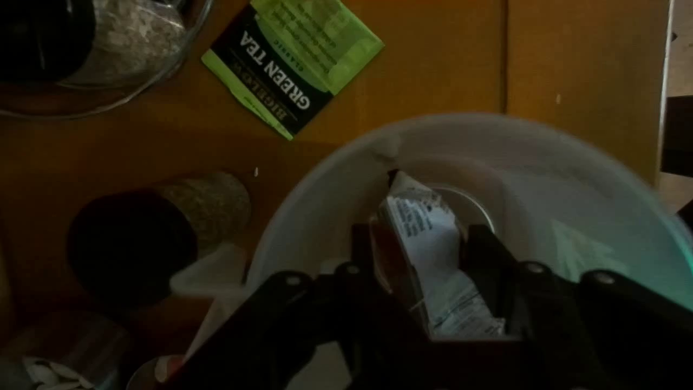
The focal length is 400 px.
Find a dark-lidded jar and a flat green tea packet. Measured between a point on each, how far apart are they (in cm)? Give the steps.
Dark-lidded jar: at (133, 246), depth ≈ 14.6 cm
Flat green tea packet: at (292, 65), depth ≈ 21.5 cm
Gap in the image plane ≈ 10.2 cm
Depth gap = 21.5 − 14.6 = 6.9 cm
Distance = √(gap in the image plane² + depth gap²) = √(10.2² + 6.9²) = 12.3 cm
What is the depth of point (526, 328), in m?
0.097
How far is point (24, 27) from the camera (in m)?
0.122
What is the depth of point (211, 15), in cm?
21.4
